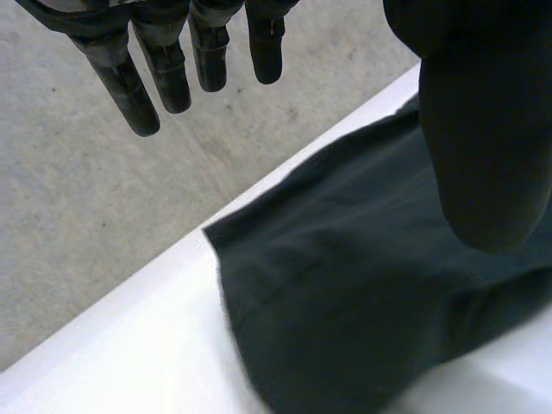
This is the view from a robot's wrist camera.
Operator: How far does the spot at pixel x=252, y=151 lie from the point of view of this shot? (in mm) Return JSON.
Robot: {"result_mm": 679}
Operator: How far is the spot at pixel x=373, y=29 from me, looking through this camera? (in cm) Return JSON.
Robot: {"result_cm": 77.5}
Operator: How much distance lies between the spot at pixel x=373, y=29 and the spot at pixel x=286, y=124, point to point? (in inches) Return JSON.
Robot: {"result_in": 12.6}
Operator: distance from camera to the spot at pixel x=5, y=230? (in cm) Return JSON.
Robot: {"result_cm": 52.2}
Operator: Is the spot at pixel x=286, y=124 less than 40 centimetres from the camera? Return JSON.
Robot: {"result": false}
